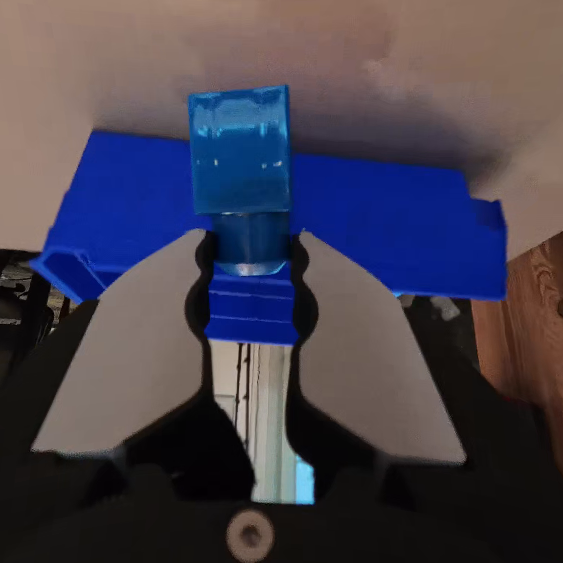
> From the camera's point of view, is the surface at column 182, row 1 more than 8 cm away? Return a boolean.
True
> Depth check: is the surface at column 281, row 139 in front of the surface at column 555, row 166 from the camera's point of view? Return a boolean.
True
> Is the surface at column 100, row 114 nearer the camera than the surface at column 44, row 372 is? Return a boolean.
False
